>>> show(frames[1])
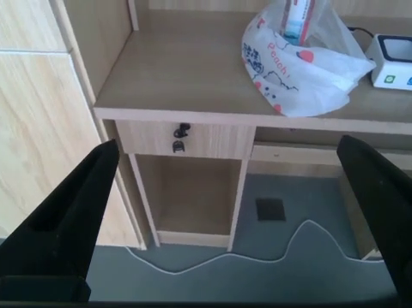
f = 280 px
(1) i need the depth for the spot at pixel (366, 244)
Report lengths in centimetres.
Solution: 99.9 centimeters
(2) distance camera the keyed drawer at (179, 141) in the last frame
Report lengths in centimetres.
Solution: 56.6 centimeters
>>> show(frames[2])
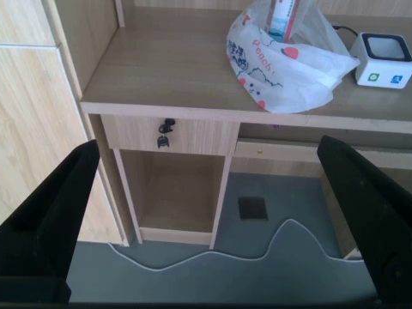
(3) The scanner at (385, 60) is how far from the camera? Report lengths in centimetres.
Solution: 58.2 centimeters
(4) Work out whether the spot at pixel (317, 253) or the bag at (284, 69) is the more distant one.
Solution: The spot at pixel (317, 253)
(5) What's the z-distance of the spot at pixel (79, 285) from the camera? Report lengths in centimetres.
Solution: 90.3 centimeters
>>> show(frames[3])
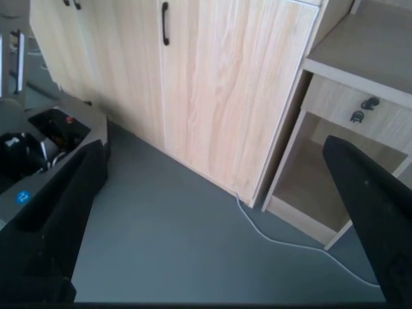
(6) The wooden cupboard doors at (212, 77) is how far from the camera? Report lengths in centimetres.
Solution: 82.5 centimeters
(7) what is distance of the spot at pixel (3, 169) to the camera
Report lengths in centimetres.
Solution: 101.1 centimeters
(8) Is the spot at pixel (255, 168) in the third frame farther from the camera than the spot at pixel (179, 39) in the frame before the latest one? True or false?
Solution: True
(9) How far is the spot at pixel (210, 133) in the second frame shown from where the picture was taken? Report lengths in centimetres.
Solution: 58.8 centimeters
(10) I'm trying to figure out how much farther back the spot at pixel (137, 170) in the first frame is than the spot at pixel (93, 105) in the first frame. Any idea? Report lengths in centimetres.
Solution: 16.7 centimeters
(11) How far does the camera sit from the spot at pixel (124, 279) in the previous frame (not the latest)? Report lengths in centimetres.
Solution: 93.3 centimeters
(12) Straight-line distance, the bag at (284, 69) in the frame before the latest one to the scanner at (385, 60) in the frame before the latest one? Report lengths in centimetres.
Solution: 23.2 centimeters
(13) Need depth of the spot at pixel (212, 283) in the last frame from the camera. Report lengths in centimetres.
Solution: 95.5 centimeters
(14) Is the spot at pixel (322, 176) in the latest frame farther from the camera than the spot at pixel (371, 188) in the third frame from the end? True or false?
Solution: True
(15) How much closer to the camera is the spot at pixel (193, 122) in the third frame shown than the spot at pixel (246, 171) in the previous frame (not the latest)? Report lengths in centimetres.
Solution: 25.3 centimeters
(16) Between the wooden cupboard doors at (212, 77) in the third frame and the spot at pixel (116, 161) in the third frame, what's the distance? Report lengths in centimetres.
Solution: 62.3 centimeters
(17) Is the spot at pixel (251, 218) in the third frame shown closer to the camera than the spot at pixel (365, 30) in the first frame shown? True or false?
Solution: False
